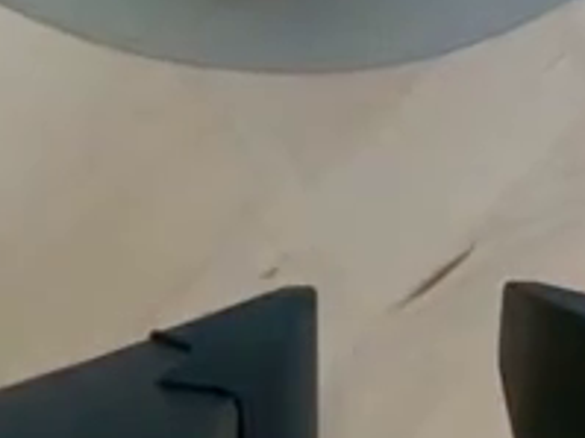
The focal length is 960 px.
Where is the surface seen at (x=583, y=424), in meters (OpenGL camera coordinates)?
(0.026, -0.019, -0.086)

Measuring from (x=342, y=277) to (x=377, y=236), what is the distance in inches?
0.65

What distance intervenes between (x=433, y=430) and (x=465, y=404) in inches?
0.52

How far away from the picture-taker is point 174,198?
0.27 meters

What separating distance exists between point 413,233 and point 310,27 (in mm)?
69

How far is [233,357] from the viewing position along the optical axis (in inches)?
2.87

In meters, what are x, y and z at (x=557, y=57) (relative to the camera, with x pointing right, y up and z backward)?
(0.086, 0.052, -0.303)

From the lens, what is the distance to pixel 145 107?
0.877 feet

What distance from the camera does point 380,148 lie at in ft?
0.94

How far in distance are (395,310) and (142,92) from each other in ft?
0.32

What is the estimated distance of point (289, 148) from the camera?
0.28 m

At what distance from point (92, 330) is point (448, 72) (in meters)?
0.13

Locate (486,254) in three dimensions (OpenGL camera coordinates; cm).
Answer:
(6.1, -1.1, -29.7)

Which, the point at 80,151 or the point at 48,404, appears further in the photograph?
the point at 80,151

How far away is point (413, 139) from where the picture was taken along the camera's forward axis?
0.950ft

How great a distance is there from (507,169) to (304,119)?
68 mm

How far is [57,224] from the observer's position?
26.1 cm

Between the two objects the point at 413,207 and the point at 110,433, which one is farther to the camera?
the point at 413,207

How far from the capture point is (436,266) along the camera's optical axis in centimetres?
29.2

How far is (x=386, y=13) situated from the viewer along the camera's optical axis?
0.941 ft
